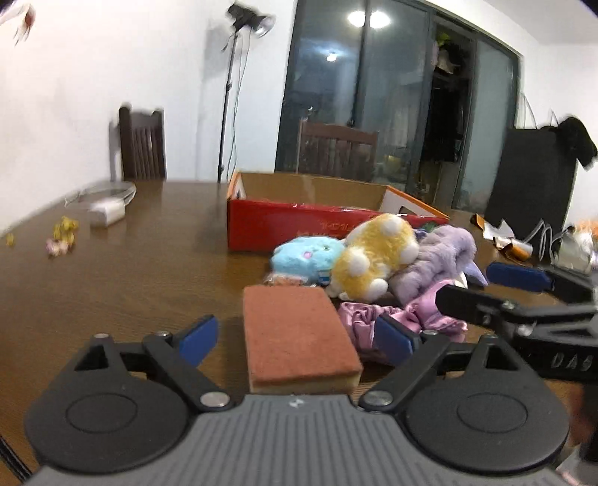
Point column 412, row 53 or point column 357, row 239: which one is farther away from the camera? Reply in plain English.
Of point column 412, row 53 and point column 357, row 239, the one sitting further away is point column 412, row 53.
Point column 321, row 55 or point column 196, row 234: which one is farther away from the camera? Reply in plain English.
Of point column 321, row 55 and point column 196, row 234, the one sitting further away is point column 321, row 55.
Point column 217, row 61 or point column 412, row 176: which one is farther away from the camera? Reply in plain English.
Of point column 217, row 61 and point column 412, row 176, the one sitting further away is point column 412, row 176.
